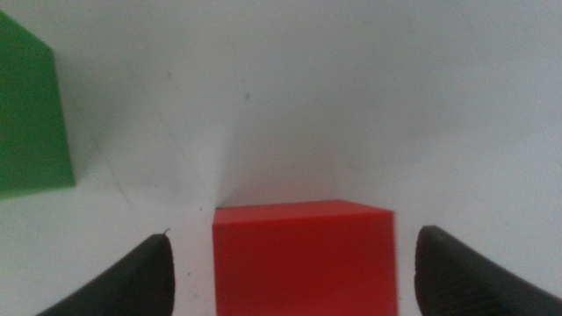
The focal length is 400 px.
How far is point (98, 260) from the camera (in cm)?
14.9
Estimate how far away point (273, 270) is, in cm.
10.7
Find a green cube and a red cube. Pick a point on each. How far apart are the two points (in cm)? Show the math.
Green cube: at (31, 114), depth ≈ 12.5 cm
Red cube: at (303, 259), depth ≈ 10.9 cm
Difference in the image plane ≈ 9.3 cm
Depth difference = 12.5 − 10.9 = 1.6 cm
Distance = √(difference in the image plane² + depth difference²) = √(9.3² + 1.6²) = 9.4 cm
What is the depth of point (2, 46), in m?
0.11
